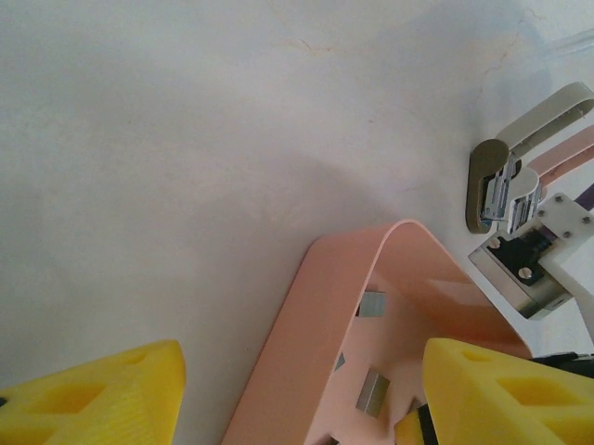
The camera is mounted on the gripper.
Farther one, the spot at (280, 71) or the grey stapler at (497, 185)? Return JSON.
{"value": "grey stapler at (497, 185)"}
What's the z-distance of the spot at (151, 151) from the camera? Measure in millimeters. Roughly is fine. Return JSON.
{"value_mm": 117}
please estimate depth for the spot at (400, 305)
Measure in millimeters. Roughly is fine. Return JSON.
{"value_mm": 201}
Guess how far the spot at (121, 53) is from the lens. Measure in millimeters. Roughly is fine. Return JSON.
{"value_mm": 111}
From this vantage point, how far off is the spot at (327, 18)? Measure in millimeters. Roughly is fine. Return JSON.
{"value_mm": 170}
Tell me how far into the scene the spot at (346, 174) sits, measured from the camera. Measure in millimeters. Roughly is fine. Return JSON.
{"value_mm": 178}
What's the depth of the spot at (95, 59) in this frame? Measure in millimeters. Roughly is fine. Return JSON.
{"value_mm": 107}
